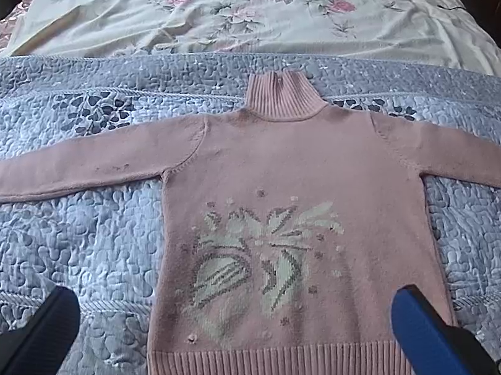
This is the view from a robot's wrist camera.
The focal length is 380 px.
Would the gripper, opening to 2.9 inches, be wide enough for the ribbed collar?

nope

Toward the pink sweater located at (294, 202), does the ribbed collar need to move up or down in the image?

down

